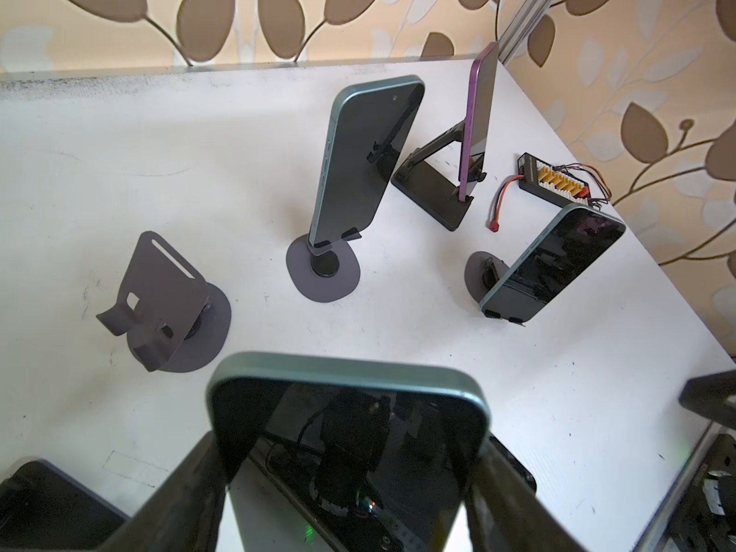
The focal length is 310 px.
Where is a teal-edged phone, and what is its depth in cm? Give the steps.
Position in the image: (351, 441)
Endpoints: (220, 451), (478, 455)
Apparent size = sqrt((478 - 220)^2 + (455 - 451)^2) = 258 px
Real size: about 6.8 cm
Depth = focal length * real size / apparent size = 310 * 6.8 / 258 = 8.2 cm
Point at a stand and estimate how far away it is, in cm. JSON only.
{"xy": [431, 190], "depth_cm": 44.4}
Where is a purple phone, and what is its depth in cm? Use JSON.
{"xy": [483, 70], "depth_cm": 30.2}
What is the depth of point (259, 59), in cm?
47.3
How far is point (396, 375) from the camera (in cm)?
7.4
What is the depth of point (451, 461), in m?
0.080
